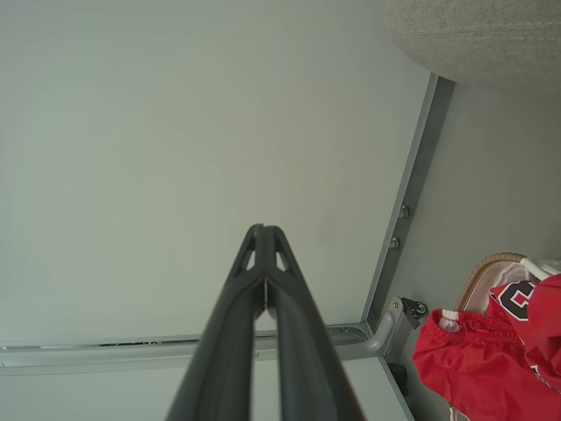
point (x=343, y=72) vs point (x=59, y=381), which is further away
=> Point (x=59, y=381) sits farther back.
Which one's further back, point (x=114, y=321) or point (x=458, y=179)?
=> Point (x=114, y=321) lies farther out.
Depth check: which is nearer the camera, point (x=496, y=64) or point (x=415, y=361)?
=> Looks like point (x=496, y=64).
